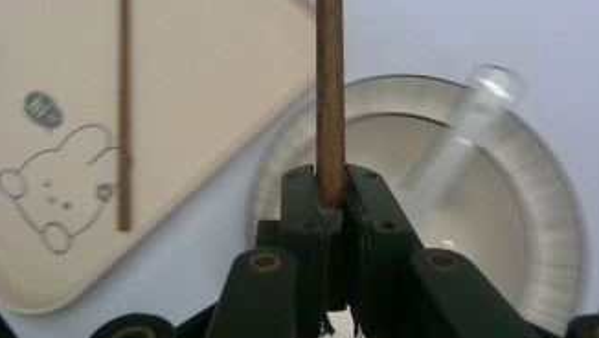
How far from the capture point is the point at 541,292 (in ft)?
0.721

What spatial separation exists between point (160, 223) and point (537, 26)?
0.293 meters

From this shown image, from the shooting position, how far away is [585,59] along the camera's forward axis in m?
0.284

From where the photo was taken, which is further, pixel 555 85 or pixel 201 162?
pixel 555 85

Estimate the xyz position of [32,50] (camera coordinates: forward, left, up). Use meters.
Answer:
(0.270, 0.183, 0.081)

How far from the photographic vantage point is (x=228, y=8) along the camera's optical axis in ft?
0.920

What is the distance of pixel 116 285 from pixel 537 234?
247 millimetres

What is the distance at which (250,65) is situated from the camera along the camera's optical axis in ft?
0.883

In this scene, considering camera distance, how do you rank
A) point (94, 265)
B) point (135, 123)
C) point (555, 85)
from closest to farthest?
point (94, 265), point (135, 123), point (555, 85)

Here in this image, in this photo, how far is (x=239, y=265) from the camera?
0.070 meters

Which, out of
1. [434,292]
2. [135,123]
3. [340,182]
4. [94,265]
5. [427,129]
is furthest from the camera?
[135,123]

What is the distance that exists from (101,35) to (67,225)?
5.15 inches

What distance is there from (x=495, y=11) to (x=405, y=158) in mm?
171

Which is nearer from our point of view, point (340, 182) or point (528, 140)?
point (340, 182)

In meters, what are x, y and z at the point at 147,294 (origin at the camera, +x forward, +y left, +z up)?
(0.230, 0.088, -0.073)

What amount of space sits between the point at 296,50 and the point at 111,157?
5.49 inches

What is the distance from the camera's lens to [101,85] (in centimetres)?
26.4

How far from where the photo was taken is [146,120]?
257 mm

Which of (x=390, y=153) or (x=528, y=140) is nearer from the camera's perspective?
(x=390, y=153)

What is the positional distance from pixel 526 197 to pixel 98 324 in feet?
0.856

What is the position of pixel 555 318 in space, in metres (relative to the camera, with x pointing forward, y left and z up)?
(0.210, -0.136, -0.080)

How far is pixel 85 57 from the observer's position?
269mm

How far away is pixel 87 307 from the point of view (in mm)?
227
